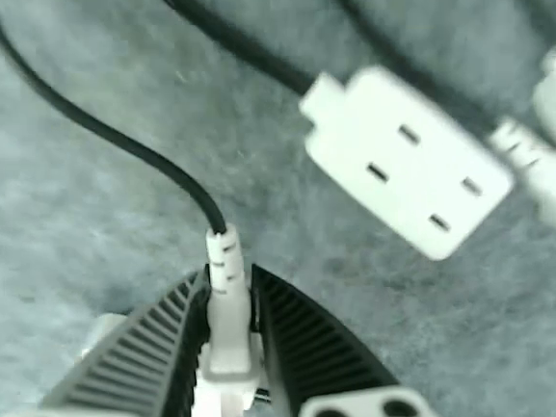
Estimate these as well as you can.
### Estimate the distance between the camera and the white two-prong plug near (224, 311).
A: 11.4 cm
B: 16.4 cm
A

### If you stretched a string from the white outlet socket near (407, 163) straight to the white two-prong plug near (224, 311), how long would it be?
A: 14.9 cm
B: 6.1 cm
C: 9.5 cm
B

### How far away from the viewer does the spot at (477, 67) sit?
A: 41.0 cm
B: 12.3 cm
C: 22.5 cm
B

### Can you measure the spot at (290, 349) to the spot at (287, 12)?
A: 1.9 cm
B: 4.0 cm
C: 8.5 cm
C

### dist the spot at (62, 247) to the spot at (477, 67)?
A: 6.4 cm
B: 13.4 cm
B

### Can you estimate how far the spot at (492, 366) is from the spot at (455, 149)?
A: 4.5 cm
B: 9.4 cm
B

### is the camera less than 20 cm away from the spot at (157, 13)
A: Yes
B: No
A

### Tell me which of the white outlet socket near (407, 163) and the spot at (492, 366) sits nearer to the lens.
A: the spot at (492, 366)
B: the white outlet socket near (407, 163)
B

